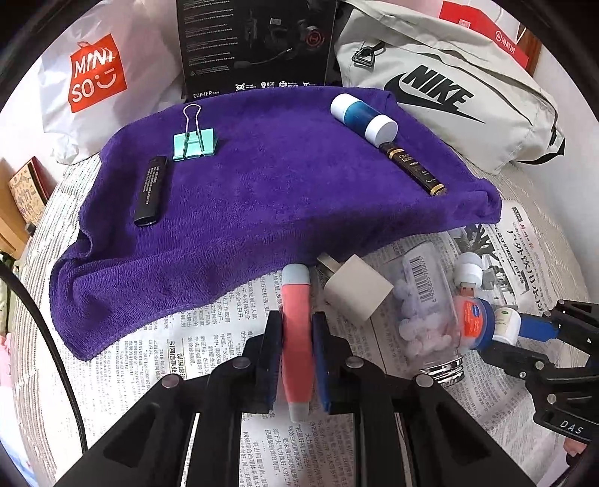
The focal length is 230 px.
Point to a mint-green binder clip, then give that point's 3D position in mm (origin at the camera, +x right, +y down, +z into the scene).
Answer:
(194, 141), at (-96, -112, 180)

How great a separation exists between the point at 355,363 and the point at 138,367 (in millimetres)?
124

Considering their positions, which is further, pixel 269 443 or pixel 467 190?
pixel 467 190

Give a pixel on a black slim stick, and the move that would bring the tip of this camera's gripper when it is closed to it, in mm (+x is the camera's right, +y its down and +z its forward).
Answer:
(151, 191), offset (-116, -90, 22)

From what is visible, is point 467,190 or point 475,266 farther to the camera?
point 467,190

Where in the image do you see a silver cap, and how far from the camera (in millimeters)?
[443, 372], 88 millimeters

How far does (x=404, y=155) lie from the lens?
0.194 m

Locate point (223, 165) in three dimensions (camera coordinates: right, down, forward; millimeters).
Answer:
(-64, -84, 183)

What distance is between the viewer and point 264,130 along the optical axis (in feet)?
0.698

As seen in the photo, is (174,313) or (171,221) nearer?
(174,313)

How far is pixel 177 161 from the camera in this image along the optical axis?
0.185m

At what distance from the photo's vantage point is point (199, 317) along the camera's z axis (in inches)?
4.91

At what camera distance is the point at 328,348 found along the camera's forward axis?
0.088 meters

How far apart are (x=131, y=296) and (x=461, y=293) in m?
0.209

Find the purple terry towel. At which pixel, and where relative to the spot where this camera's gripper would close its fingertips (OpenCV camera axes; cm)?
[270,195], offset (-1.9, -8.3, 3.6)

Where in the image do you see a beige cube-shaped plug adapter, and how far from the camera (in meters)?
(358, 292), 0.111 meters

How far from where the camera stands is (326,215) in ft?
0.380

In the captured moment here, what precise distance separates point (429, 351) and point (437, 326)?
1.7 centimetres

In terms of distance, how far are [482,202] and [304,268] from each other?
16.8 cm

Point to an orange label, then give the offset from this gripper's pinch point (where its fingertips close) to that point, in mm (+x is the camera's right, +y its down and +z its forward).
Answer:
[474,324], offset (113, 6, -22)

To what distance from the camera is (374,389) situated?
6.4cm

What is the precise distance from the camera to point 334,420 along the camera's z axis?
10.0 centimetres

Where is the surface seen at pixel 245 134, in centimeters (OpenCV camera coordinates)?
(-5.2, -13.0, 20.9)
